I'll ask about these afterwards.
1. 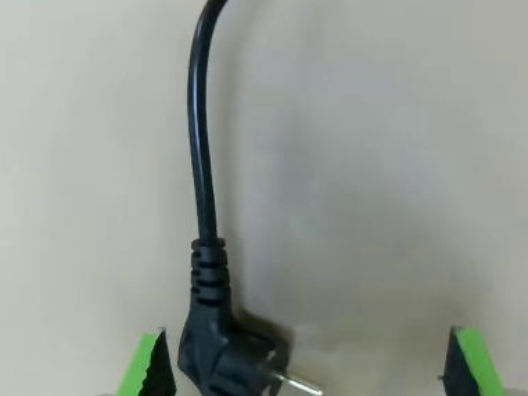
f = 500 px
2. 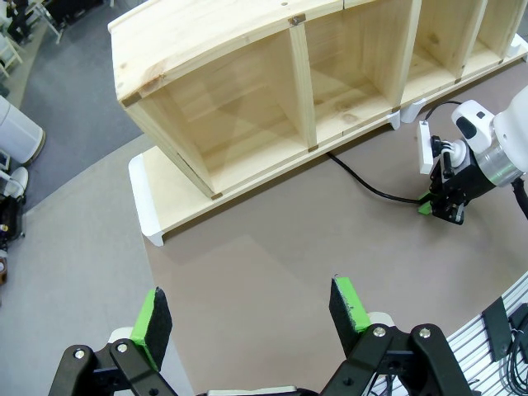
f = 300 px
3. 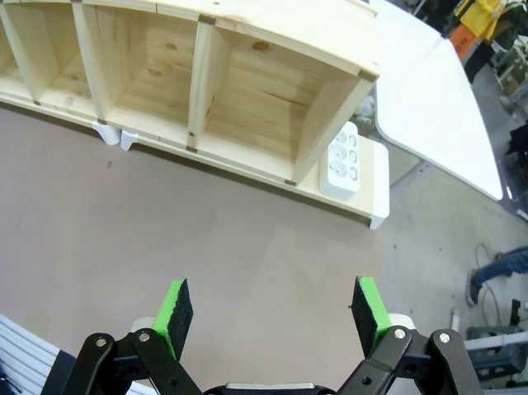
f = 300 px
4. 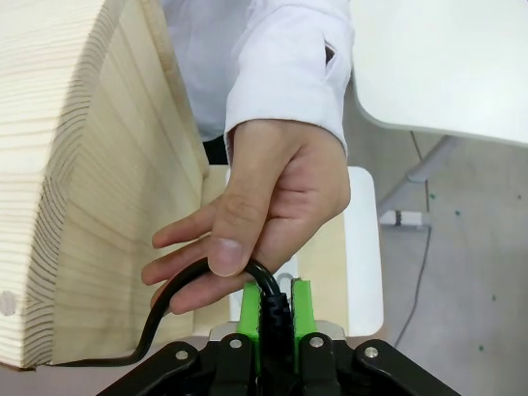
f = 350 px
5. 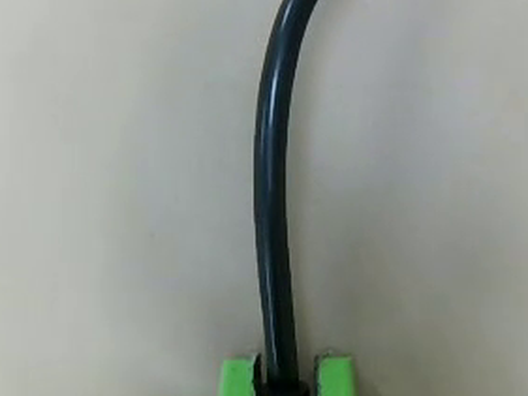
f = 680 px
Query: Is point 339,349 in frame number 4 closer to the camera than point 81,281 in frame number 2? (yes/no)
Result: yes
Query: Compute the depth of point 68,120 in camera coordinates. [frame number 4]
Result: 11 cm
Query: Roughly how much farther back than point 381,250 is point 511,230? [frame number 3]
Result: 155 cm
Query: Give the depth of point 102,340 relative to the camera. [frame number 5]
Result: 17 cm
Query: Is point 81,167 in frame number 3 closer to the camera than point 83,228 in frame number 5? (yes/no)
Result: no
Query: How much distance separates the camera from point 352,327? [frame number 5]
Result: 16 cm
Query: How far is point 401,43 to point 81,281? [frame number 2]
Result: 162 cm
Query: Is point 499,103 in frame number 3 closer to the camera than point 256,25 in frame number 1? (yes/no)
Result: no
